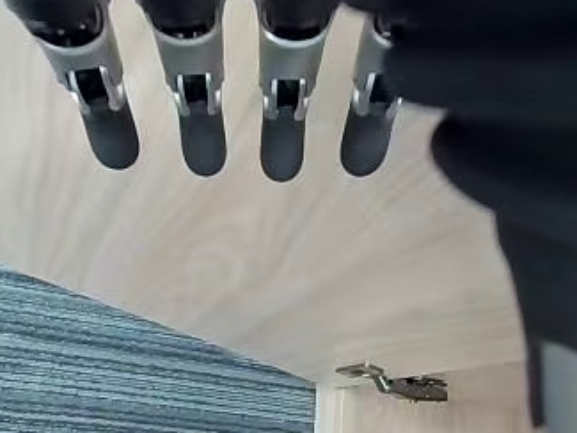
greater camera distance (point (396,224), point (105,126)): Point (396,224)
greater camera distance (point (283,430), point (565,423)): Point (283,430)
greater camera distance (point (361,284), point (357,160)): Point (361,284)
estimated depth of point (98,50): 11.9 cm
